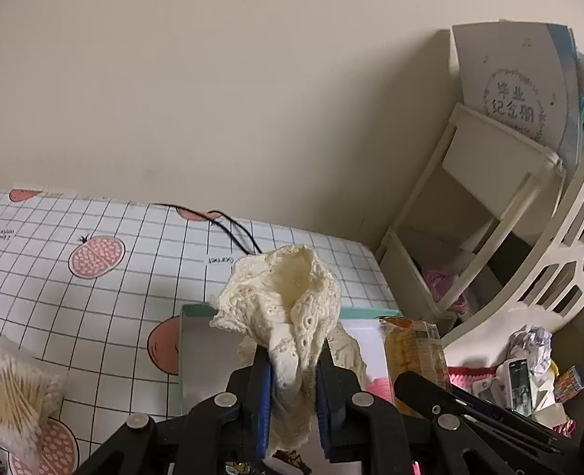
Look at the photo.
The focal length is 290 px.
Identify whichever of the grid-pattern table at (58, 279) and the surface at (304, 451) lies farther from the camera.
A: the surface at (304, 451)
B: the grid-pattern table at (58, 279)
B
How much distance separates the camera from the tray at (193, 353)?
A: 2.0cm
B: 21.1cm
C: 9.6cm
D: 4.4cm
B
What's the camera depth reading for the surface at (302, 213)?
A: 27.1cm
B: 89.3cm
C: 162.1cm
D: 49.2cm
D
how far the surface at (304, 451) from the tray at (193, 353)
A: 12.0cm
B: 5.5cm
A
Now determine: the surface at (377, 234) or the surface at (89, 255), which is farther from the camera?
A: the surface at (377, 234)
B: the surface at (89, 255)
A
What's the length of the vector from the grid-pattern table at (58, 279) to the surface at (238, 415)?
A: 47.4cm
B: 26.4cm
C: 14.7cm
B
